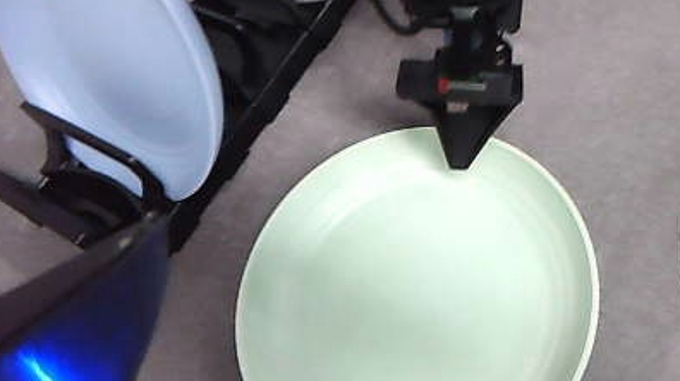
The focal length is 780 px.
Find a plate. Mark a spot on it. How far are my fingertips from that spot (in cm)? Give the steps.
Where the fingertips would meet: pixel (426, 237), depth ≈ 13.3 cm
Plate: pixel (416, 318), depth ≈ 44.2 cm
Ahead = object depth − fingertip depth = 44.2 − 13.3 = 30.9 cm
Right of the fingertips ≈ -0.6 cm
Down from the fingertips ≈ 10.8 cm
Total distance = √(ahead² + right² + down²) = √(30.9² + (-0.6)² + 10.8²) = 32.7 cm
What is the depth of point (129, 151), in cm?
51.0
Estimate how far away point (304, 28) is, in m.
0.550
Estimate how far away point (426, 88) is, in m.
0.434
